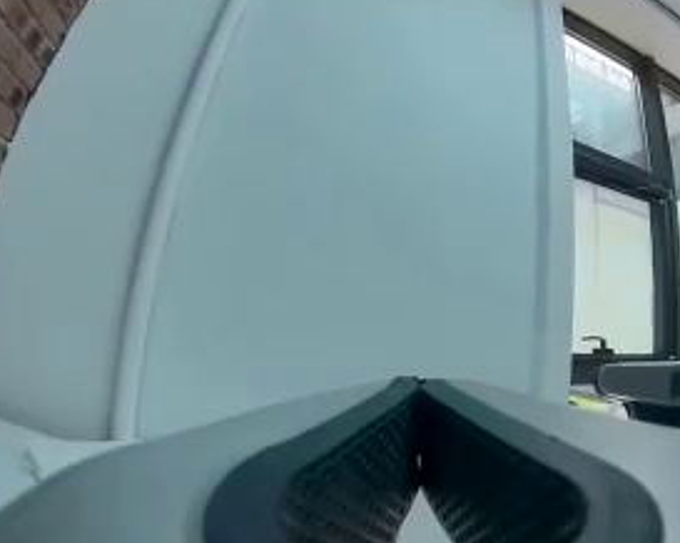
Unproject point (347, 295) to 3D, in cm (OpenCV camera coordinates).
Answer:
(1.5, 5.0, 80.0)

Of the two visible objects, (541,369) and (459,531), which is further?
(541,369)

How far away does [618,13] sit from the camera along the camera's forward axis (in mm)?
1259

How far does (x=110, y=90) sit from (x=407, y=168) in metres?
0.698

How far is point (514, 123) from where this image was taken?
91.9 centimetres

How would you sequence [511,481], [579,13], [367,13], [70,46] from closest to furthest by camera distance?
1. [511,481]
2. [70,46]
3. [367,13]
4. [579,13]

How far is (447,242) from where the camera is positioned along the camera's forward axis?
0.850 meters

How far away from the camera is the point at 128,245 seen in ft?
2.361

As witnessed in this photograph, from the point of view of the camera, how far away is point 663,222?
1379 millimetres

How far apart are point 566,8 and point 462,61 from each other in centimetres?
113.9

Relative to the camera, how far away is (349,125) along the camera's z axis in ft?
2.713

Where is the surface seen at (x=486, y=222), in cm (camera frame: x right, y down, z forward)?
(36.1, -11.4, 87.6)

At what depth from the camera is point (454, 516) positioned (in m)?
0.098

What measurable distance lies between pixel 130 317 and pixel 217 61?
1.866 ft

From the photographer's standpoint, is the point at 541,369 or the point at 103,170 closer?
the point at 103,170

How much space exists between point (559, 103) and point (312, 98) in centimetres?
74.3

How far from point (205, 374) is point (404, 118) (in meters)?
0.718

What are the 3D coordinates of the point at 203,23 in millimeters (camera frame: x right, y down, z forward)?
(-353, -573, 773)

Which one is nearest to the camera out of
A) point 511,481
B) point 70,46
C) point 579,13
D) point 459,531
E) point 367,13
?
point 511,481

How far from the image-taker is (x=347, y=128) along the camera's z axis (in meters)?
0.825

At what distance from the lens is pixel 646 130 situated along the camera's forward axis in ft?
4.801

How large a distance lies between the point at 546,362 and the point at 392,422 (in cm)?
90.5

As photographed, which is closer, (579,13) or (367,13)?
(367,13)
